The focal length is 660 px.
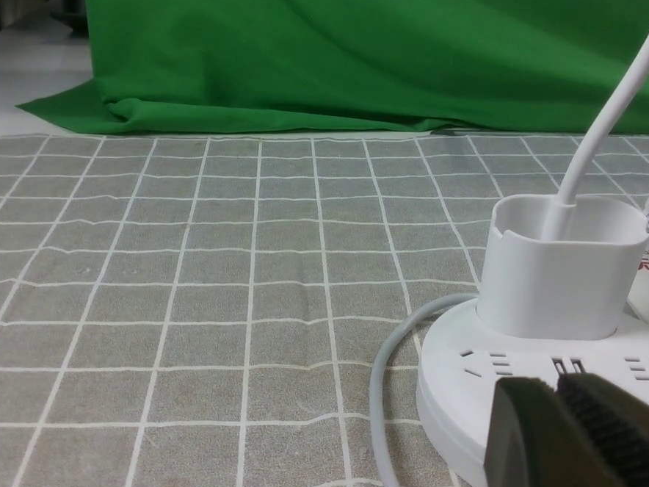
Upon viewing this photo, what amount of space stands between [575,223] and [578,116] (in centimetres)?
33.4

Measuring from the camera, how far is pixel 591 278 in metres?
0.307

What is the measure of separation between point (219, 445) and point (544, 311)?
0.537 ft

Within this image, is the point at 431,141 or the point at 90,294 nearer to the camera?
the point at 90,294

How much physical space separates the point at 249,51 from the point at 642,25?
344 mm

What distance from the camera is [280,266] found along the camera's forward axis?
427 mm

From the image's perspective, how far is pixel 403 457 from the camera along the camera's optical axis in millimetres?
297

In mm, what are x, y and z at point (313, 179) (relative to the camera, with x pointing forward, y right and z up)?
(539, -9, 52)

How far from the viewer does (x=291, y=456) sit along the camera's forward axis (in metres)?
0.295

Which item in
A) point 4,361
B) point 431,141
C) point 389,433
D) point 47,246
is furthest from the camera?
point 431,141

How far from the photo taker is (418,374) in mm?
317

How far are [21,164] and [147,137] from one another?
11.2cm

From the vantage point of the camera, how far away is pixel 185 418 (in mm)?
312

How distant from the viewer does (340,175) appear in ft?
1.798

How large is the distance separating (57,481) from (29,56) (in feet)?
2.194

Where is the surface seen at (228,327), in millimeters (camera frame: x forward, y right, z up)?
(372, -54, -47)

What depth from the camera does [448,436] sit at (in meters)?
0.286

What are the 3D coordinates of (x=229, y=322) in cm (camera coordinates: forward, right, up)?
(37.6, -5.4, -4.5)

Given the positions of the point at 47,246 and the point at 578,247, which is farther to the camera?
the point at 47,246

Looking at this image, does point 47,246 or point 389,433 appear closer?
point 389,433

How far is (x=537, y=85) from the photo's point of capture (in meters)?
0.611

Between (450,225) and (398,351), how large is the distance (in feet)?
0.487

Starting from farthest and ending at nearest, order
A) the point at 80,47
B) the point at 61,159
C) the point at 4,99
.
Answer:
1. the point at 80,47
2. the point at 4,99
3. the point at 61,159
